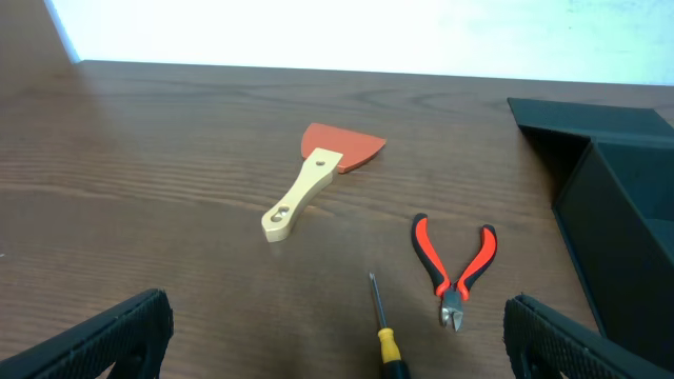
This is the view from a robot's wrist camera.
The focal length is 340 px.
Going by the photo, to move the pliers at 453,293 to where the orange scraper at 338,148 is, would you go right or left?
=> left
Judging by the photo, are the gripper fingertips left of the screwdriver at 392,353 or right of it?
=> left
would the orange scraper at 338,148 travel farther from the camera or closer to it on its way to the screwdriver at 392,353?
=> closer
Should the pliers at 453,293 go down or up in the frame in order to reach the screwdriver at 392,353?
=> down
With respect to the picture, does the pliers at 453,293 head down or up to reach the orange scraper at 338,148?
=> up
Judging by depth from the camera, is the orange scraper at 338,148 farther or closer than the pliers at 453,293?
=> farther
